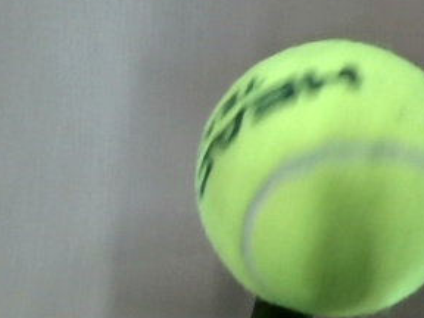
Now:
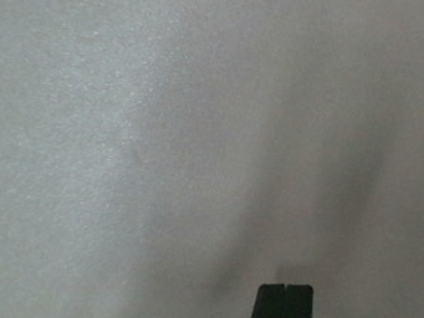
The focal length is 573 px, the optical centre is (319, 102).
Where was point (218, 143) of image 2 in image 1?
out of view
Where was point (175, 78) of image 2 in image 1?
out of view
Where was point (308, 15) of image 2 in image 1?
out of view
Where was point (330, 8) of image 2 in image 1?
out of view
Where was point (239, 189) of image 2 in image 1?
out of view
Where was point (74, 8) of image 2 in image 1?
out of view
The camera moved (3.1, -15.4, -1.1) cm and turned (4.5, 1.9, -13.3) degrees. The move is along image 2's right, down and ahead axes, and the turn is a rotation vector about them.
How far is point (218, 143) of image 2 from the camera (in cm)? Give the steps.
In image 1: out of view, so can't triangulate
Depth ≈ 18.1 cm
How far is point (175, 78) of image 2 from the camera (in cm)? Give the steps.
In image 1: out of view, so can't triangulate
Depth ≈ 18.0 cm
